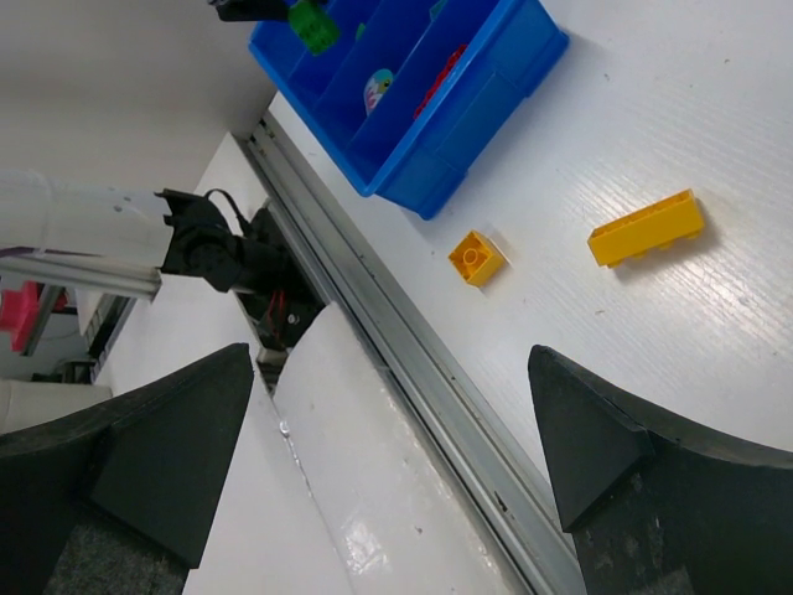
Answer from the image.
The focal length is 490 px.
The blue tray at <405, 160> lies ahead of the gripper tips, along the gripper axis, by 24.4cm.
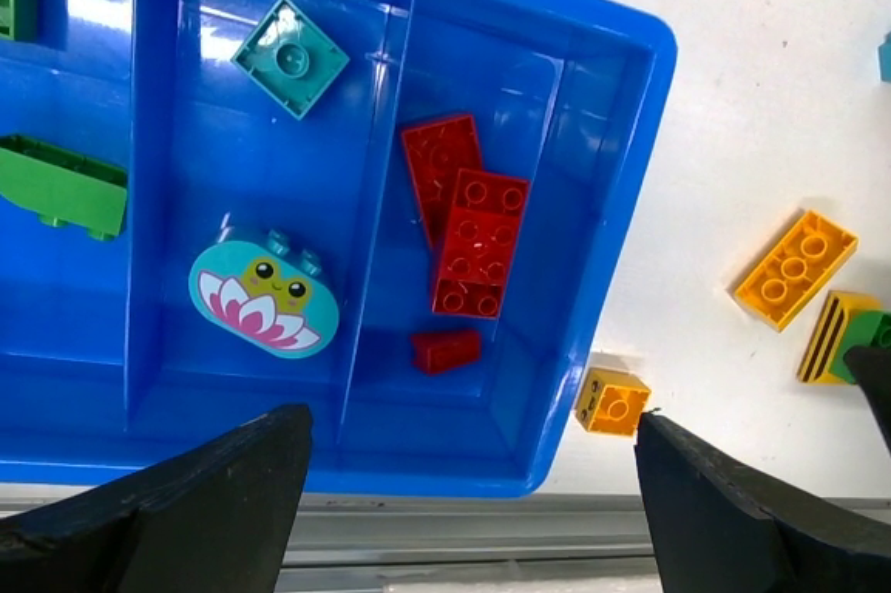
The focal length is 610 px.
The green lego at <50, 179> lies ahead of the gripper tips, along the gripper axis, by 10.2cm.
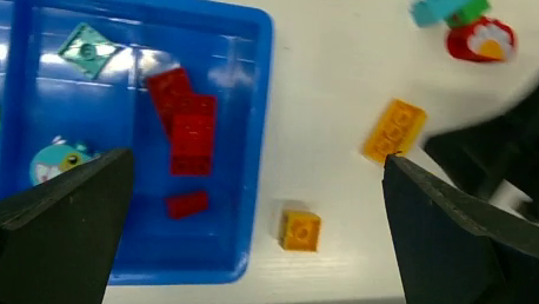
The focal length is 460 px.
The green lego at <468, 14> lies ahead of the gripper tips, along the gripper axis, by 27.6cm.
